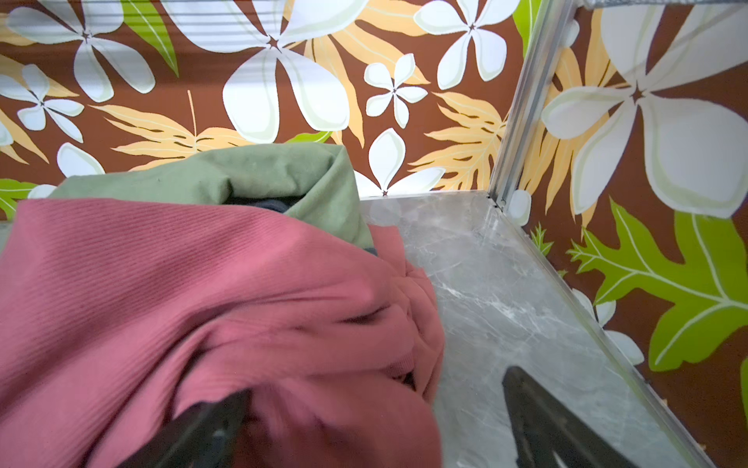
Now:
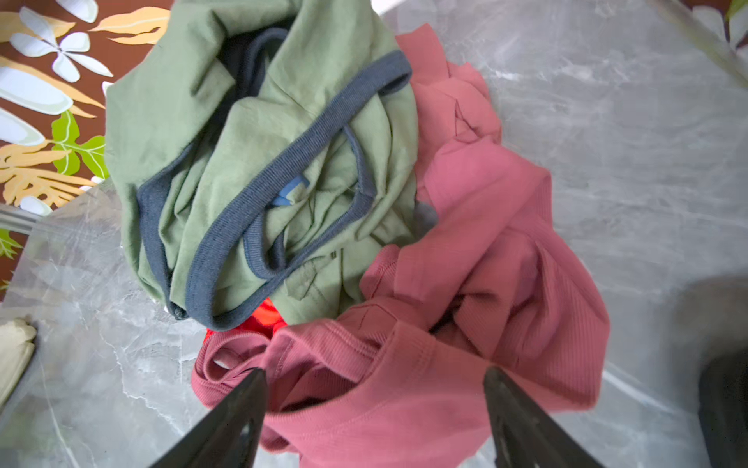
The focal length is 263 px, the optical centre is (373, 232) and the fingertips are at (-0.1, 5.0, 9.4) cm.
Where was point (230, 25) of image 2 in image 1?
[238, 191]
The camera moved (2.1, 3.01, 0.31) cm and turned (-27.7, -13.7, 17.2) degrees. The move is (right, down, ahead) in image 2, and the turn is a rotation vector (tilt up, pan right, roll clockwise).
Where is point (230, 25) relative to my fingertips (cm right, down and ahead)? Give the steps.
Match in image 1: (238, 191)
Lens distortion: small, but non-square pixels can throw off triangulation
Depth: about 14.7 cm
Right of the camera: about -8.0 cm
Down from the camera: about -10.8 cm
Offset = (right, down, depth) - fingertips = (-8.0, -10.8, 14.7) - (-0.1, 5.0, 9.4) = (-7.9, -15.8, 5.3) cm
If I closed now, would that point be between the fingertips? no
